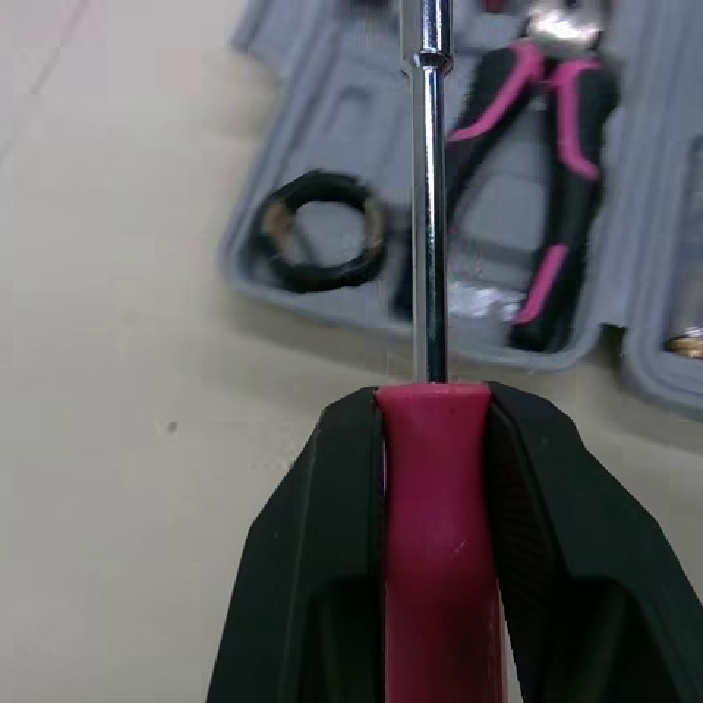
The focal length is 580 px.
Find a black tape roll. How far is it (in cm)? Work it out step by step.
Pixel: (318, 186)
Endpoints: (252, 232), (385, 232)
Span in pixels = 385 - 252 = 133 px
Actual span ≈ 4.6 cm
Distance from the camera = focal length * actual span / span in pixels = 580 * 4.6 / 133 = 20.1 cm
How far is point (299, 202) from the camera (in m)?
0.201
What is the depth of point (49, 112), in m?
0.262
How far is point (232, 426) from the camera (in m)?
0.195
